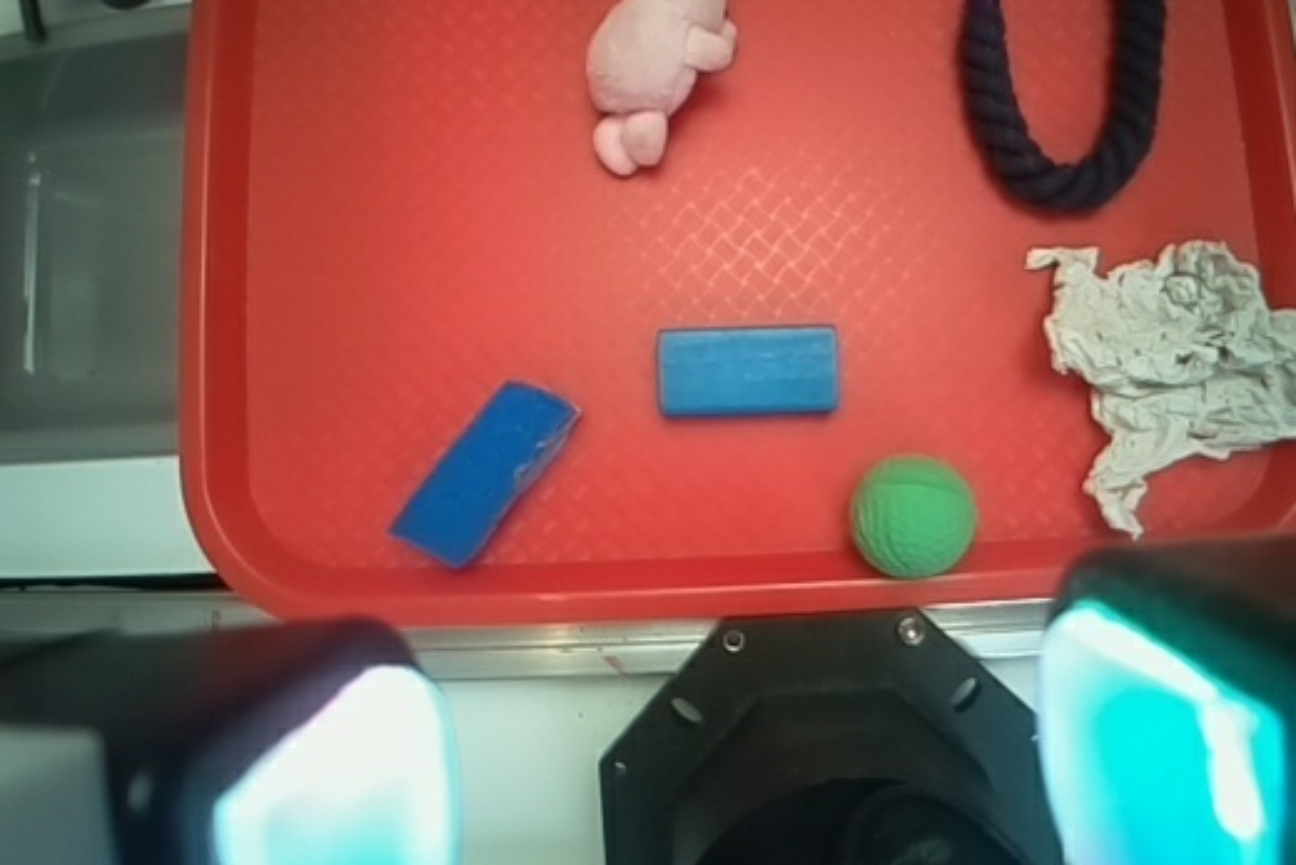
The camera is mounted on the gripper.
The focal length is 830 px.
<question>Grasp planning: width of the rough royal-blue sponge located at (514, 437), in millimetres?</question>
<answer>My estimate is 27 mm.</answer>
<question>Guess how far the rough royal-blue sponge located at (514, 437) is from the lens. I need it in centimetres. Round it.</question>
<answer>Roughly 27 cm from the viewpoint.</answer>
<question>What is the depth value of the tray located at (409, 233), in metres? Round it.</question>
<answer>The camera is 0.30 m from the tray located at (409, 233).</answer>
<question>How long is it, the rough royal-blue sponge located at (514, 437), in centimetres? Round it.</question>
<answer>Around 7 cm, longest side.</answer>
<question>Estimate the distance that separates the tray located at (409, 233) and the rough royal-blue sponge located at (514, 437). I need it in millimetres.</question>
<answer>Somewhere around 90 mm.</answer>
